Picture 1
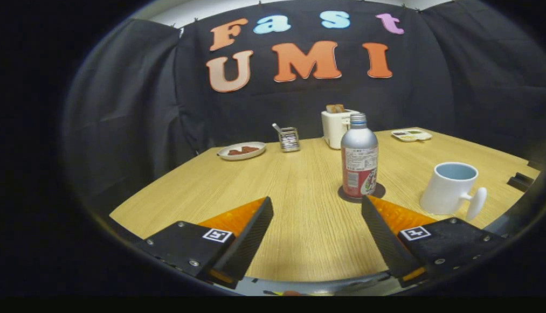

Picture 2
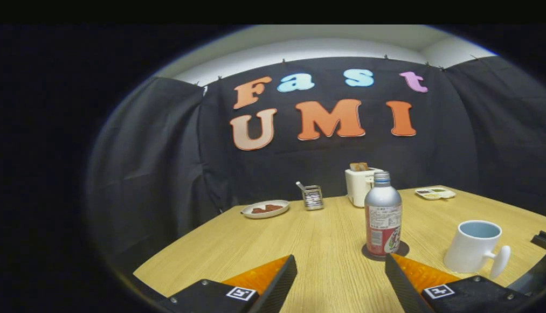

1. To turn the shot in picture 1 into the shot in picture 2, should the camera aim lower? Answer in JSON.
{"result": "no"}
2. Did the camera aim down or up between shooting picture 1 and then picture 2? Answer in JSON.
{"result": "up"}
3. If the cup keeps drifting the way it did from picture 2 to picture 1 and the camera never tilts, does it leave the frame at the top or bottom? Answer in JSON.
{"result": "top"}
